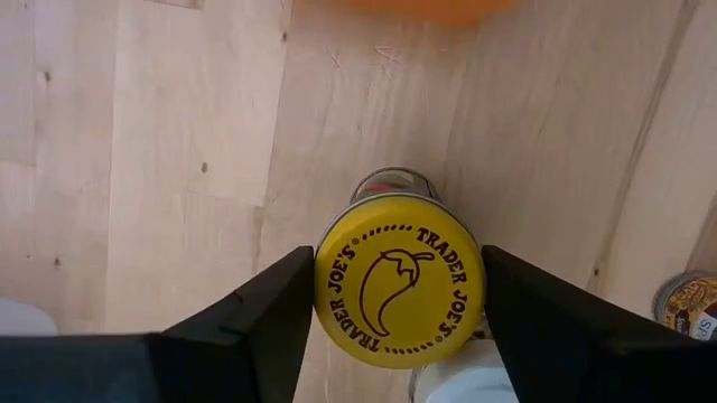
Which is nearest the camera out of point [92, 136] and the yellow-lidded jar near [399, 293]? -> the yellow-lidded jar near [399, 293]
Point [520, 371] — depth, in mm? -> ~82mm
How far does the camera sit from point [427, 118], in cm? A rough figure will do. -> ~19cm
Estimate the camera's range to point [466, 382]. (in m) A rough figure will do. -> ~0.10m
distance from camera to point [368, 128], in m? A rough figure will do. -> ~0.19m
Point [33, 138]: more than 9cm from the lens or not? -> yep
